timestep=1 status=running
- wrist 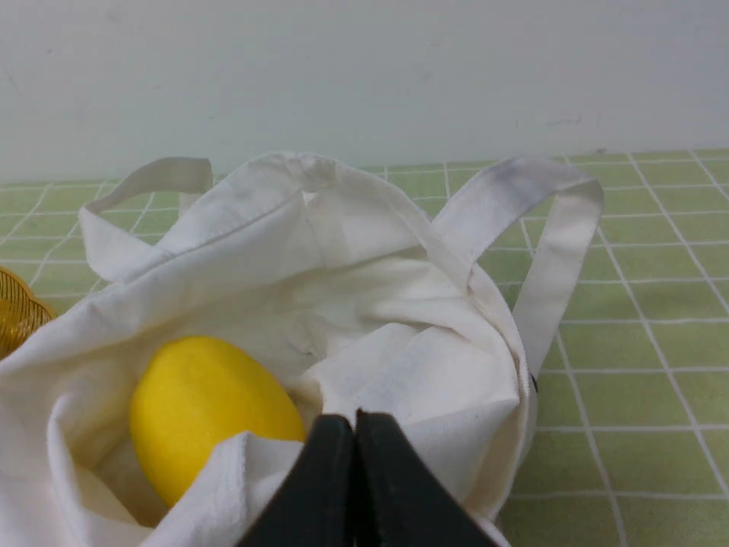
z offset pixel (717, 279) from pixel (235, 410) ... 19 centimeters
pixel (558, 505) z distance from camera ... 11 centimeters
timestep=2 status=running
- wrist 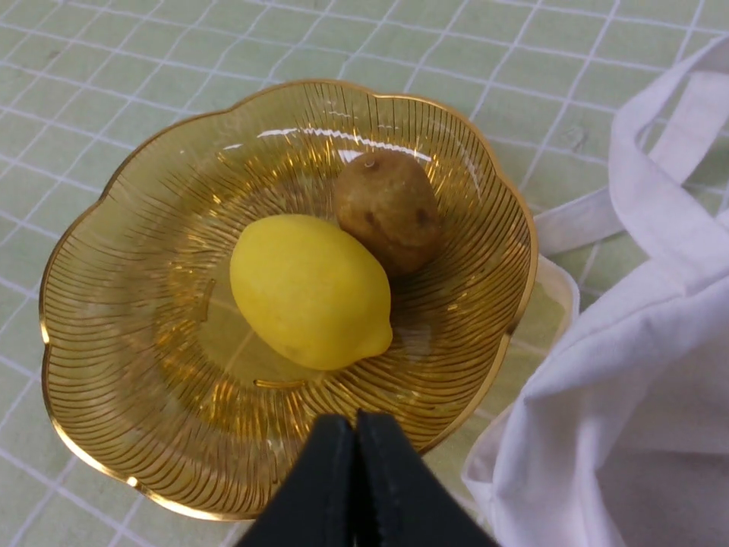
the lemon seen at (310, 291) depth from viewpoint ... 31 centimeters
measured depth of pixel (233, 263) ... 34 centimeters
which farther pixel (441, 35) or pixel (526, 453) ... pixel (441, 35)
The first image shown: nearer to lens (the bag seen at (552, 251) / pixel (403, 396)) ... pixel (403, 396)
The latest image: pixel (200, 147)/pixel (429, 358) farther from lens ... pixel (200, 147)
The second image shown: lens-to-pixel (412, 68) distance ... 47 centimeters
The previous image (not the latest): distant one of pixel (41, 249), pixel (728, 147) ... pixel (728, 147)
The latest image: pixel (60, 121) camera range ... 47 centimeters
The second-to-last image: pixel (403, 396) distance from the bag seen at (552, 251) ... 14 centimeters
